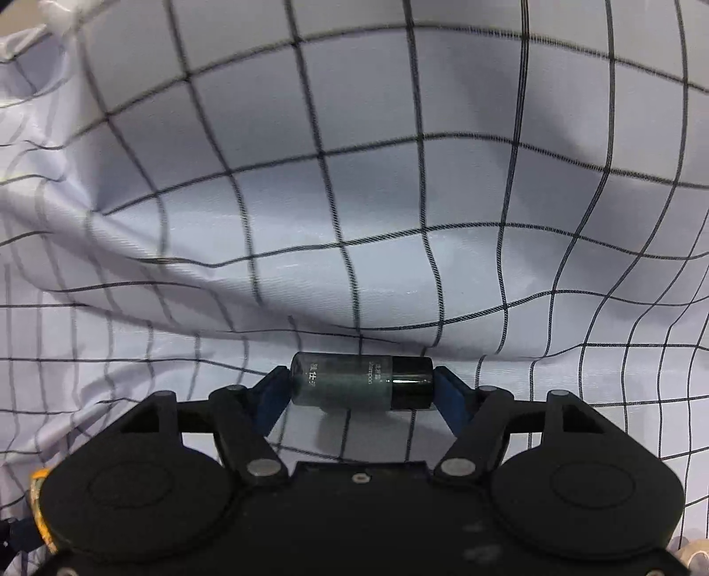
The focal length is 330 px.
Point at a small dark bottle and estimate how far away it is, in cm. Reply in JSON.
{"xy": [326, 380], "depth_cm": 12.8}
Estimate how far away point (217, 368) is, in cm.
16.9
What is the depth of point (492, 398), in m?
0.086
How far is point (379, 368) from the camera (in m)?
0.129
